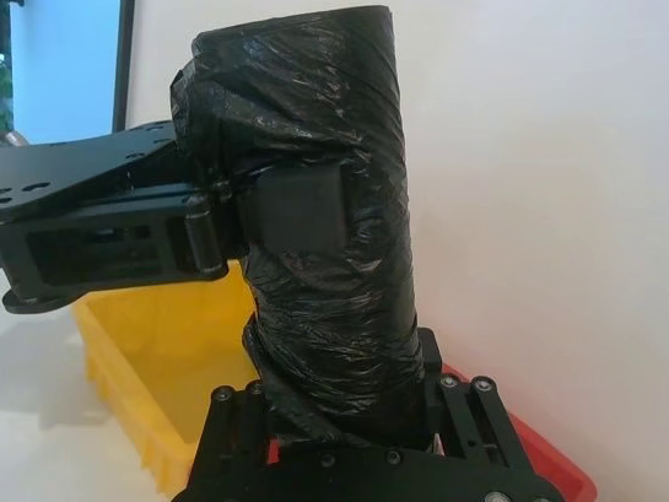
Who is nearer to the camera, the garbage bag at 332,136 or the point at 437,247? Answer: the garbage bag at 332,136
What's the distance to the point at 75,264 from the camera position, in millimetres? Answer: 103 millimetres
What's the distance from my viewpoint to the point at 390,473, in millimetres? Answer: 109 millimetres
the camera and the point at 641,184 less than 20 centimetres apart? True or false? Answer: false
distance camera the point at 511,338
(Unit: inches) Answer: 17.0 inches
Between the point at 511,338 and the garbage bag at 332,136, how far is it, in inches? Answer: 15.0 inches
